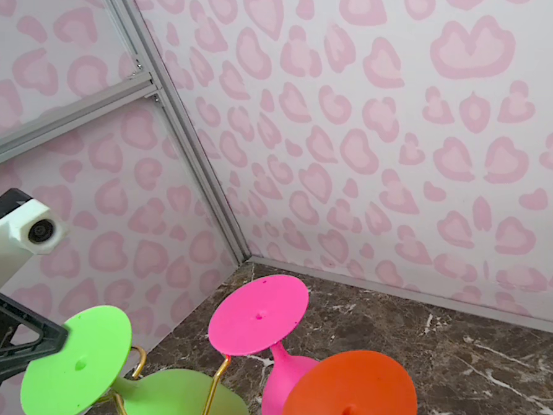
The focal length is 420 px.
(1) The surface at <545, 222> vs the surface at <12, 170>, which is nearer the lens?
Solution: surface at <545, 222>
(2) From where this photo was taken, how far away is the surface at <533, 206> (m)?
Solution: 0.491
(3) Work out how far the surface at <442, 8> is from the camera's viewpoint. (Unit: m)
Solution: 0.470
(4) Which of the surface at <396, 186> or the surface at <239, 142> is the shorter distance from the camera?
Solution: surface at <396, 186>
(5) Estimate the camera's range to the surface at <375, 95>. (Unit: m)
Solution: 0.588
